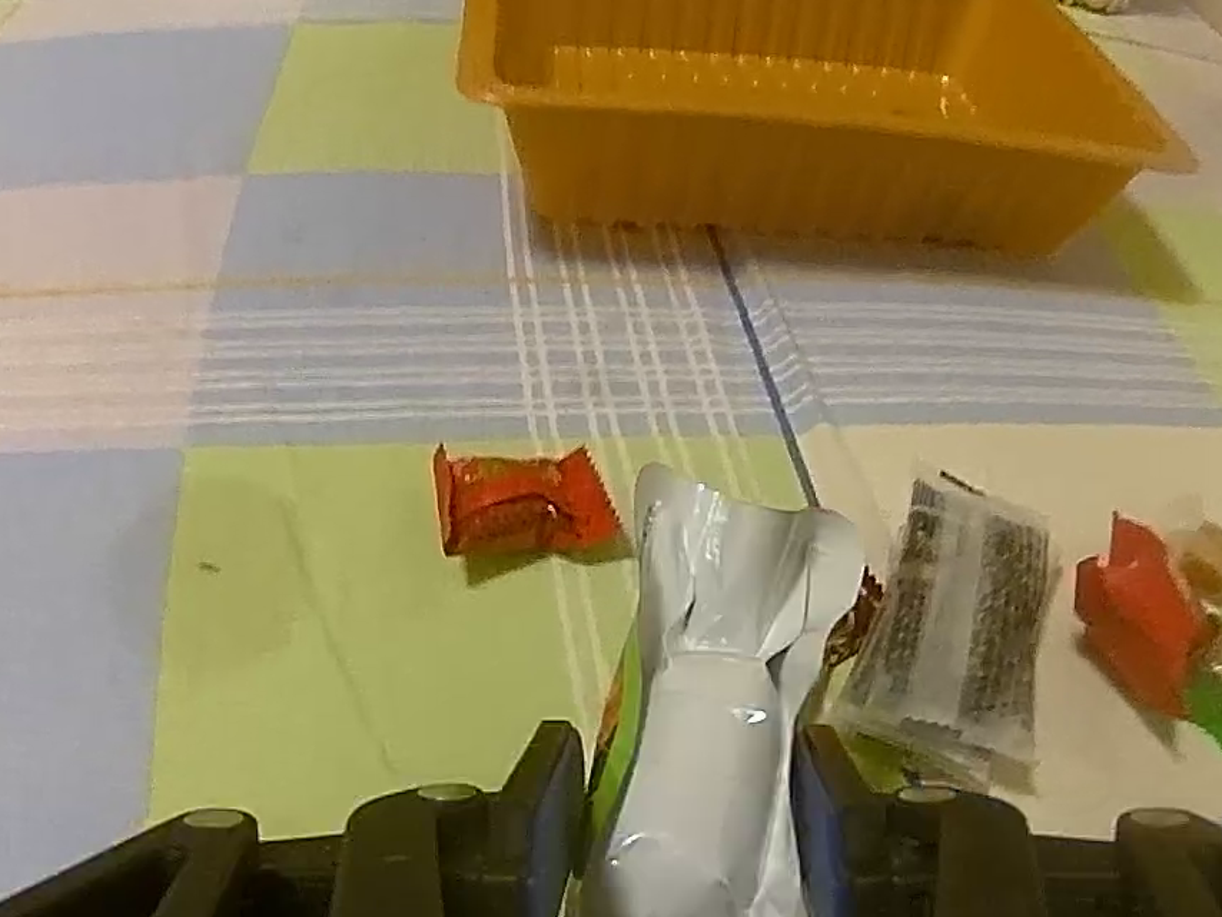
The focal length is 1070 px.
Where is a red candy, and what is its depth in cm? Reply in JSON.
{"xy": [521, 507], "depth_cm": 26.6}
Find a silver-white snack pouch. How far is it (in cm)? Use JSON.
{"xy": [721, 714], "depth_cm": 14.5}
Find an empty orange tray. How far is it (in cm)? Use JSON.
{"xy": [1129, 120], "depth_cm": 39.0}
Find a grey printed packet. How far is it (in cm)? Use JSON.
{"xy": [957, 628], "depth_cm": 24.9}
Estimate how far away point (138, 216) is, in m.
0.35
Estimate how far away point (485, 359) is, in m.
0.33
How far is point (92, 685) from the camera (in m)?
0.22
